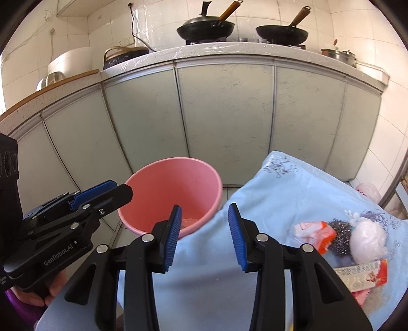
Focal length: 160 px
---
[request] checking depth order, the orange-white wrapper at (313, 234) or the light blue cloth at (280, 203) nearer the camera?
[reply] the orange-white wrapper
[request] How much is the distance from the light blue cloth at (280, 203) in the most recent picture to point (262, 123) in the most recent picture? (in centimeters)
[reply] 47.3 cm
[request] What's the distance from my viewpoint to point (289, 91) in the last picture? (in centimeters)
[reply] 52.6 cm
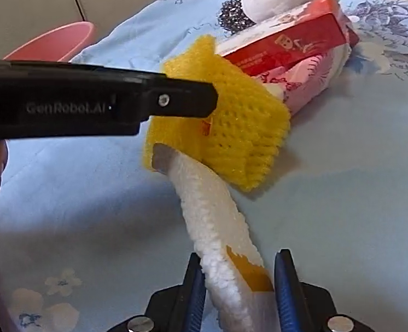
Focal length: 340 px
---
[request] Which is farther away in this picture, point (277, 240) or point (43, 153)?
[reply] point (43, 153)
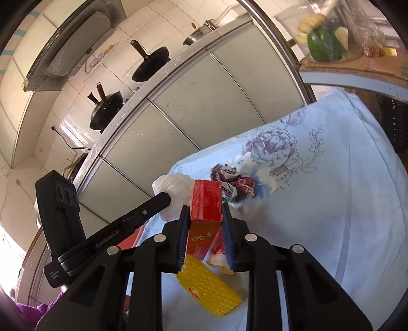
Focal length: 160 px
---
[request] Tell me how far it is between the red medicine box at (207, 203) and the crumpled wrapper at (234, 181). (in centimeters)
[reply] 11.3 cm
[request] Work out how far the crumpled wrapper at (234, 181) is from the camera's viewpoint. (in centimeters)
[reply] 22.8 cm
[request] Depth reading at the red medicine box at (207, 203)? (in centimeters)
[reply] 12.3 cm
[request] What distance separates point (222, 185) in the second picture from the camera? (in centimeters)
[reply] 14.8 cm
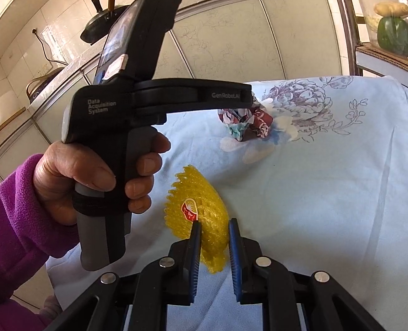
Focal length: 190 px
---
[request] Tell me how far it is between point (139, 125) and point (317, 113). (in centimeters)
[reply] 21.7 cm
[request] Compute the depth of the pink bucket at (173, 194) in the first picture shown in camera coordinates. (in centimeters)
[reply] 43.7 cm
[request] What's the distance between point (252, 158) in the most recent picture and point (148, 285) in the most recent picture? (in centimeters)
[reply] 16.8 cm
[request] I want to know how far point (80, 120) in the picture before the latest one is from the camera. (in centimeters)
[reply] 103.2 cm
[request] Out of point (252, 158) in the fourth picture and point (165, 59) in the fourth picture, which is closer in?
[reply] point (252, 158) in the fourth picture
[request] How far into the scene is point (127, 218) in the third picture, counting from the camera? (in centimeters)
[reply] 12.8 cm
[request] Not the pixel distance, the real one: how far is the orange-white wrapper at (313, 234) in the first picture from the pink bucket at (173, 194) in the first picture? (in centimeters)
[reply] 36.4 cm
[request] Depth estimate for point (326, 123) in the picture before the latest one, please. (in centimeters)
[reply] 18.3 cm
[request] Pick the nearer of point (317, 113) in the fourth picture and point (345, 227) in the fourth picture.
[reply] point (345, 227) in the fourth picture
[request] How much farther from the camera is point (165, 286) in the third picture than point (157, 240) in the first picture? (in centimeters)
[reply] 12.9 cm
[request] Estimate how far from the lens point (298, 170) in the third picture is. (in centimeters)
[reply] 19.5 cm
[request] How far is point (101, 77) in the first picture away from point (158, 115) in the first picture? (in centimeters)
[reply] 36.3 cm
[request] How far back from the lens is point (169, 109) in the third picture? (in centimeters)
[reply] 71.5 cm
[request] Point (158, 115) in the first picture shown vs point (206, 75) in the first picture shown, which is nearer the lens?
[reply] point (206, 75) in the first picture shown
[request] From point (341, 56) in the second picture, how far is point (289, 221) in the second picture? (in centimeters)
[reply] 12.1 cm
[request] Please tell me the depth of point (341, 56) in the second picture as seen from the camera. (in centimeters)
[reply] 20.6 cm
